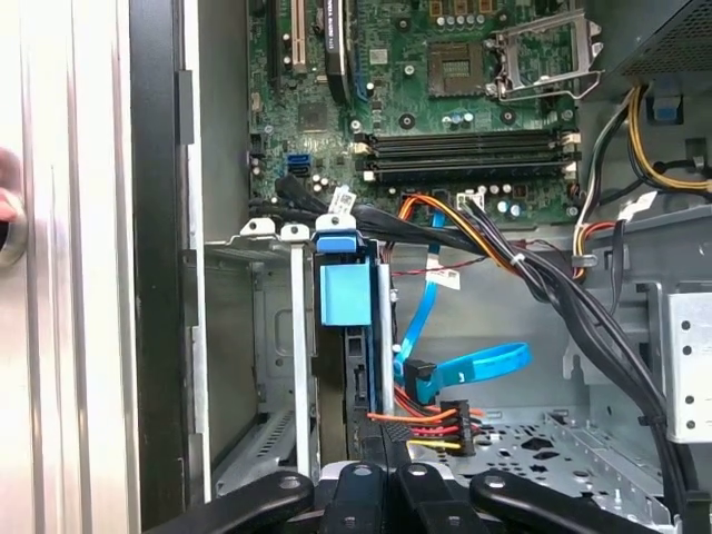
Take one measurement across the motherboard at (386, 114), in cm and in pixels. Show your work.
Actual size: about 24.2 cm
Edge pixels: (250, 114), (575, 114)
Apparent size = 575 - 250 = 325 px
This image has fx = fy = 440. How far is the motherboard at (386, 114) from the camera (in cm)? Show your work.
Distance from the camera = focal length * actual size / apparent size = 440 * 24.2 / 325 = 32.8 cm
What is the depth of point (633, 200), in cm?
32.5
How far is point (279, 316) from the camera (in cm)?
34.7
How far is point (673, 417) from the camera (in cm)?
17.7
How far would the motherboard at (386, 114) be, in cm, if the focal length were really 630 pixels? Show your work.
Distance from the camera = focal length * actual size / apparent size = 630 * 24.2 / 325 = 46.9 cm
